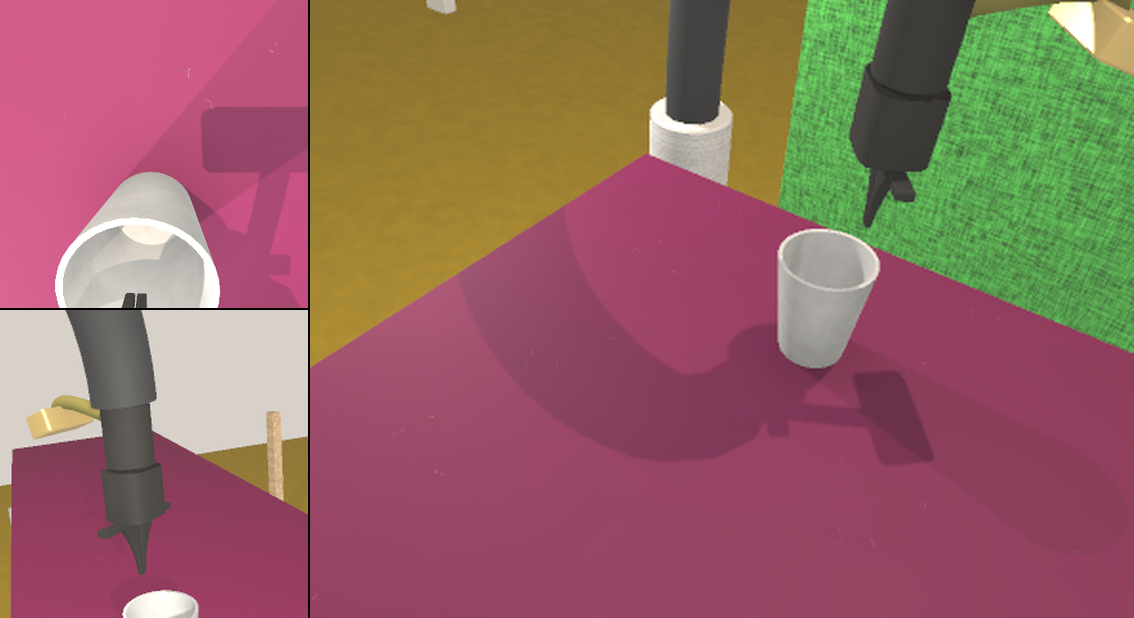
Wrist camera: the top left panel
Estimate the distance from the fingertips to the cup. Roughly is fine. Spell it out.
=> eleven centimetres
